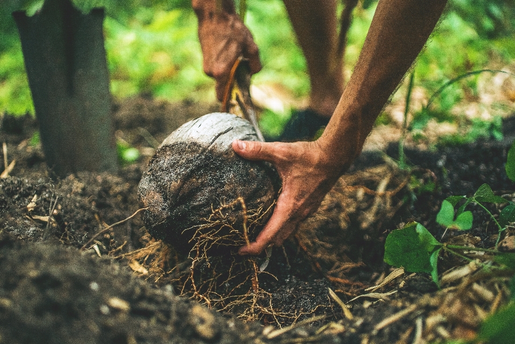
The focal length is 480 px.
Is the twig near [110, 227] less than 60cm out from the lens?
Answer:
no
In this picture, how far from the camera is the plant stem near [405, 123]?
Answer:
89.7cm.
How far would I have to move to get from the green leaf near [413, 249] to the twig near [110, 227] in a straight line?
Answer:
43.5cm
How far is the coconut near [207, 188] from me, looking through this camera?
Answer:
I'd say 68.8cm.
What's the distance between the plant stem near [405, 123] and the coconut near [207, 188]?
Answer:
Just about 42.0cm.
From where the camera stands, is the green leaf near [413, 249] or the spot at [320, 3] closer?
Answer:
That would be the green leaf near [413, 249].
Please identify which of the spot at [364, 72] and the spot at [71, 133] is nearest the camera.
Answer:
The spot at [364, 72] is nearer the lens.
